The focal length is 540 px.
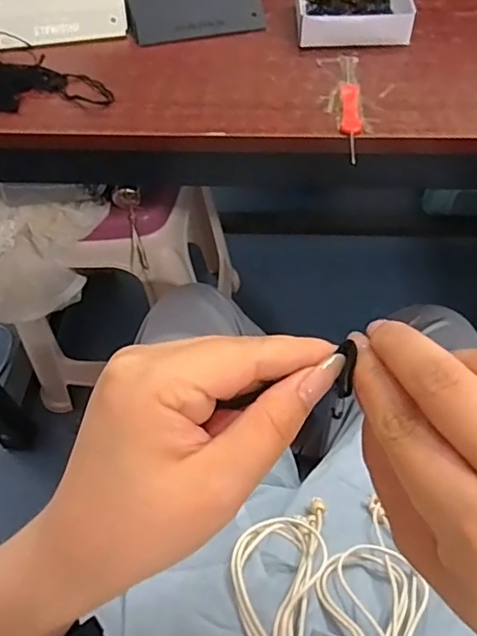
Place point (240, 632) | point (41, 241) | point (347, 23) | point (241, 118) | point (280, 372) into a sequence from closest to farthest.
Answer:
1. point (280, 372)
2. point (240, 632)
3. point (241, 118)
4. point (347, 23)
5. point (41, 241)

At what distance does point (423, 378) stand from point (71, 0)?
0.584 m

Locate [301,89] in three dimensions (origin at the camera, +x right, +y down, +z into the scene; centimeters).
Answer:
(5.4, -19.7, 47.4)

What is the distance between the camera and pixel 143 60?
51.7 centimetres

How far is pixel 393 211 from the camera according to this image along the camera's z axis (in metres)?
1.437

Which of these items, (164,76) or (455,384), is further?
(164,76)

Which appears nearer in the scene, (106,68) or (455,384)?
(455,384)

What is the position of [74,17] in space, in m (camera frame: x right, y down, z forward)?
(-0.165, -0.302, 0.555)

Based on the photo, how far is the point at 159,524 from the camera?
0.157 meters

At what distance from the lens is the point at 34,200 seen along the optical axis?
747 mm

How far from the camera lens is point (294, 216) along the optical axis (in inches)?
55.95

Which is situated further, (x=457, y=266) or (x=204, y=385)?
(x=457, y=266)

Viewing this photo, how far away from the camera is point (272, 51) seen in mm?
518

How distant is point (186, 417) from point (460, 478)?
77 mm

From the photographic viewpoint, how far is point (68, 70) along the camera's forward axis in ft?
1.659

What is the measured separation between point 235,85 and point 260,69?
1.37 inches

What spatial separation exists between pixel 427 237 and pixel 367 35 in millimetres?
1007

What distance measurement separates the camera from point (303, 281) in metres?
1.440

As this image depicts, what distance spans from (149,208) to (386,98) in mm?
408

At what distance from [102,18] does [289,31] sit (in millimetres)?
190

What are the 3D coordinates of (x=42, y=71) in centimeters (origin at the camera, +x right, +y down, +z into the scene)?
(-17.8, -22.4, 50.0)

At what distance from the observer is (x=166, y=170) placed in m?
0.780

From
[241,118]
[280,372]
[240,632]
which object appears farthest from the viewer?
[241,118]
